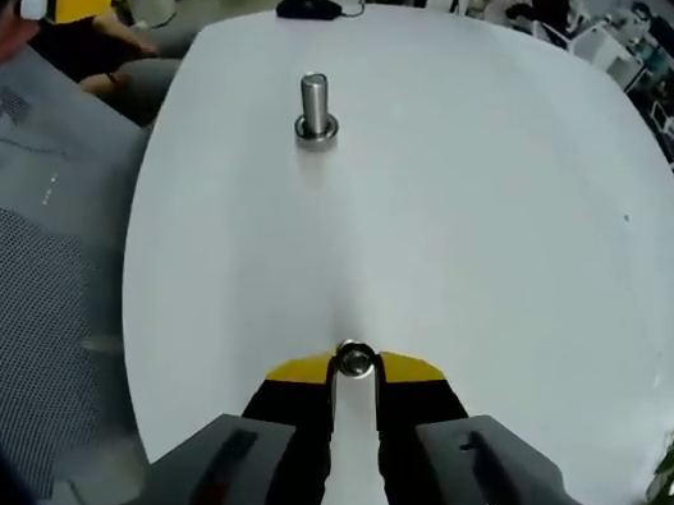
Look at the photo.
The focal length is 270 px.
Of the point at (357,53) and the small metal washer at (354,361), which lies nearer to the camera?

small metal washer at (354,361)

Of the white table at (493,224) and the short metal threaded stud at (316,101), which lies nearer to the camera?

short metal threaded stud

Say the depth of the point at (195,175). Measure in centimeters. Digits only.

21.2

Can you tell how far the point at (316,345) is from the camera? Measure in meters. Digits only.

0.173

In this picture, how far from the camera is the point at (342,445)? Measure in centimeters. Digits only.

15.1

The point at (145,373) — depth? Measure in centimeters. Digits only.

15.8

